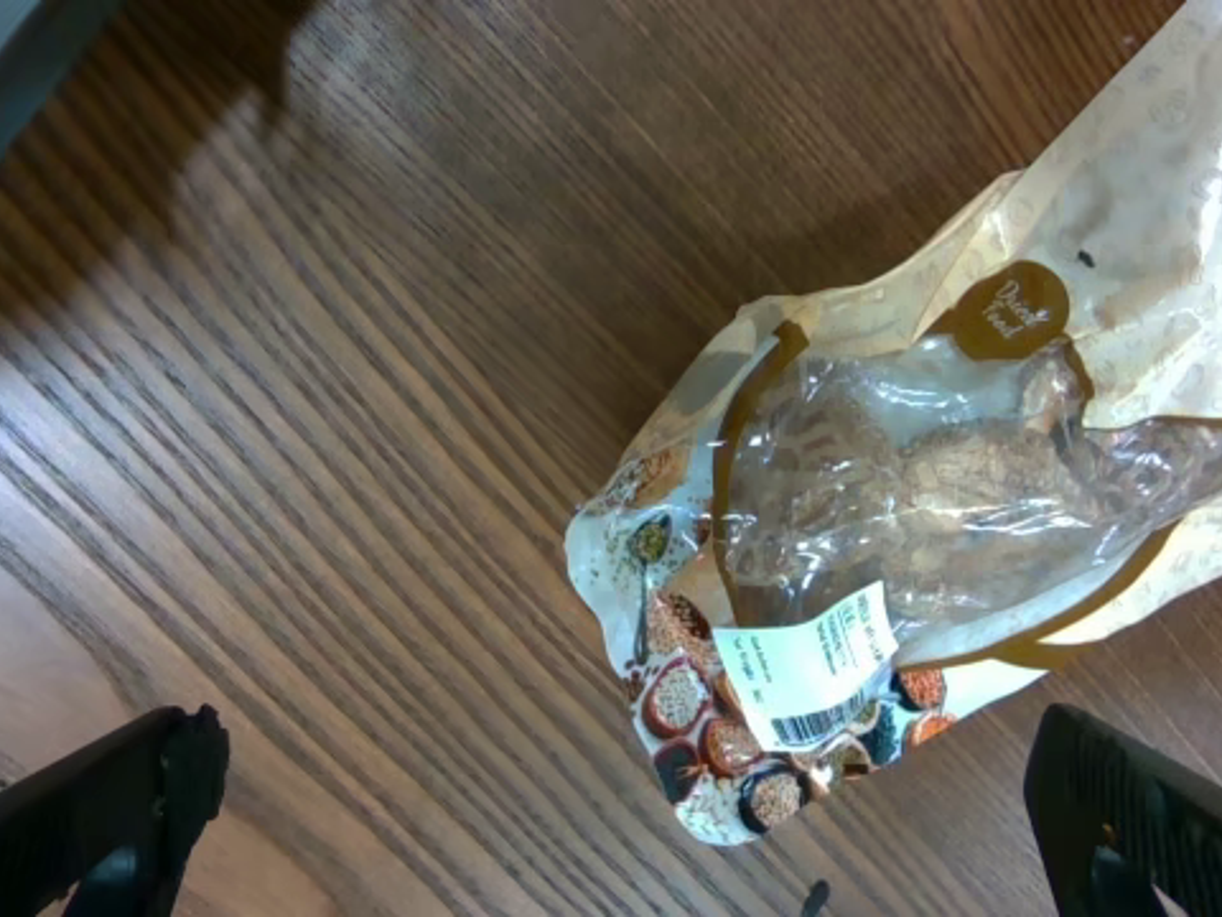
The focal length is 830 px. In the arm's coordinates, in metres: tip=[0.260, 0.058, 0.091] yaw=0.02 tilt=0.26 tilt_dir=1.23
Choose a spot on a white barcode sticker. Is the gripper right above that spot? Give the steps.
White barcode sticker: pixel (800, 666)
Spot straight below the gripper: (583, 557)
Gap right in the image: about 0.048 m
Gap up in the image: about -0.029 m
Image right, in the arm's axes = (cos(yaw), sin(yaw)) = (cos(0.02), sin(0.02)) = (1.000, 0.020)
Image up, in the arm's axes = (-sin(yaw), cos(yaw)) = (-0.020, 1.000)
Move = gap right * image right + gap up * image up = 0.048 * (1.000, 0.020) + (-0.029) * (-0.020, 1.000) = (0.049, -0.028) m
Target = tip + move = (0.260, 0.058) + (0.049, -0.028) = (0.309, 0.030) m
Distance to move = sqrt(0.049^2 + (-0.028)^2) = 0.056 m
Lined up (within 0.02 m)? 0.056 >= 0.02, so no
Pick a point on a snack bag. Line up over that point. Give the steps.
Snack bag: pixel (976, 447)
Spot straight below the gripper: (583, 557)
Gap right in the image: about 0.079 m
Gap up in the image: about 0.020 m
Image right, in the arm's axes = (cos(yaw), sin(yaw)) = (cos(0.02), sin(0.02)) = (1.000, 0.020)
Image up, in the arm's axes = (-sin(yaw), cos(yaw)) = (-0.020, 1.000)
Move = gap right * image right + gap up * image up = 0.079 * (1.000, 0.020) + 0.020 * (-0.020, 1.000) = (0.079, 0.022) m
Target = tip + move = (0.260, 0.058) + (0.079, 0.022) = (0.339, 0.080) m
Distance to move = sqrt(0.079^2 + 0.022^2) = 0.082 m
Lined up already (within 0.02 m)? 0.082 >= 0.02, so no
